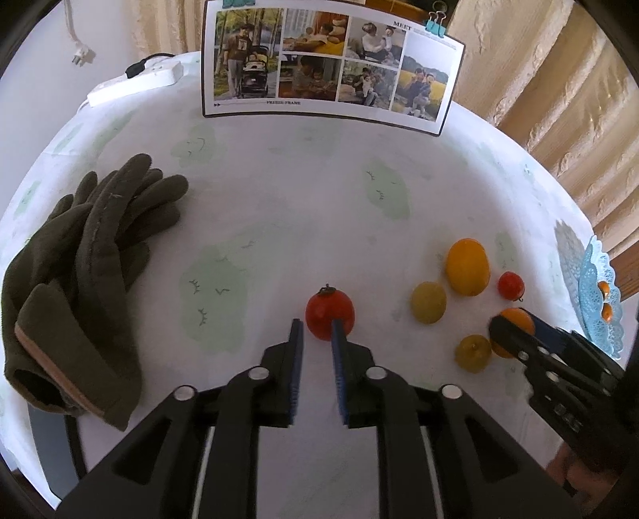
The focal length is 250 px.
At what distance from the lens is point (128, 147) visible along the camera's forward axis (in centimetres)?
18.5

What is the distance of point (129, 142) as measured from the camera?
188 millimetres

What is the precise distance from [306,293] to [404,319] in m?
0.070

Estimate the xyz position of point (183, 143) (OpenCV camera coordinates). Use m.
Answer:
(-0.131, -0.117, 0.195)

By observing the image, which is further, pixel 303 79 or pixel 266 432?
pixel 303 79

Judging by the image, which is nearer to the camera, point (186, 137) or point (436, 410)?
point (436, 410)

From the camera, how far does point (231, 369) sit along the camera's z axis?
0.421 feet

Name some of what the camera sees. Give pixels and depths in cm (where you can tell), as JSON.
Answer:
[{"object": "light blue lace-edged fruit plate", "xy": [599, 295]}, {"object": "photo board", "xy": [328, 64], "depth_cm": 19.4}, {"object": "white power strip", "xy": [135, 81]}, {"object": "red tomato", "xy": [330, 313], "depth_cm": 12.9}]

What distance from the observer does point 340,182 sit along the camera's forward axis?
20.0 centimetres

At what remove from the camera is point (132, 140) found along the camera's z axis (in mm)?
190

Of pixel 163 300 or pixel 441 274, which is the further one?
pixel 441 274

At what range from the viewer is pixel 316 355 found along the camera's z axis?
0.141 metres

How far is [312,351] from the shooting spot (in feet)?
0.463

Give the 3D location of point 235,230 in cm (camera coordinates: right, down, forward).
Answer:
(-5.8, -2.3, 16.6)

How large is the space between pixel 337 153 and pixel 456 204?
0.130 m

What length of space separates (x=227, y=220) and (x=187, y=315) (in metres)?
0.072

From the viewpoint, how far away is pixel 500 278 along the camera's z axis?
0.596ft

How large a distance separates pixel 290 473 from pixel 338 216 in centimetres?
18.3
